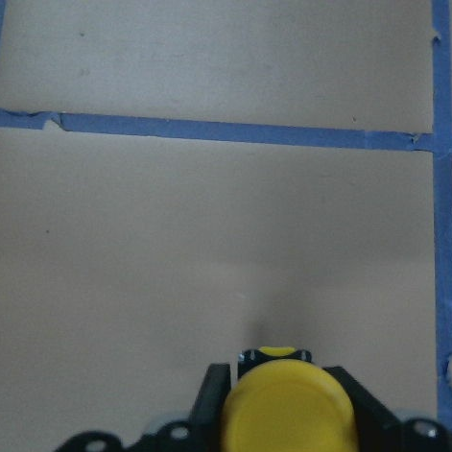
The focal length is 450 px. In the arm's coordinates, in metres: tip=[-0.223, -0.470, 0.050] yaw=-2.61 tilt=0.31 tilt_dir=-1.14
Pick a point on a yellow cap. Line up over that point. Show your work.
Yellow cap: at (287, 413)
Spot straight below the gripper: (276, 391)
Gap right in the picture ~ 0.001 m
Gap up in the picture ~ -0.003 m
Picture right, in the arm's axes = (cos(yaw), sin(yaw)) = (cos(-2.61), sin(-2.61)) = (-0.862, -0.507)
Picture up, in the arm's axes = (-sin(yaw), cos(yaw)) = (0.507, -0.862)
Move = gap right * picture right + gap up * picture up = 0.001 * (-0.862, -0.507) + (-0.003) * (0.507, -0.862) = (-0.002, 0.002) m
New position = tip + move = (-0.223, -0.470) + (-0.002, 0.002) = (-0.225, -0.468) m
Distance to move = sqrt((-0.002)**2 + 0.002**2) = 0.003 m
Already lined up (within 0.02 m)? 0.003 < 0.02, so yes
